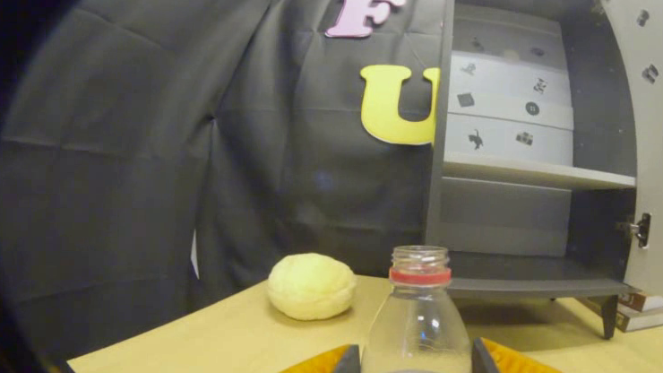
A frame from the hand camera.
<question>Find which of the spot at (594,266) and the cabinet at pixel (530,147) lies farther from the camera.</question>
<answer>cabinet at pixel (530,147)</answer>
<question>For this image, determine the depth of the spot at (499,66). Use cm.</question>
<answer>60.0</answer>
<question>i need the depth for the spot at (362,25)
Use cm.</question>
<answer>93.8</answer>
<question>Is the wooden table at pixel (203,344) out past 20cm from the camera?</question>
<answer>Yes</answer>
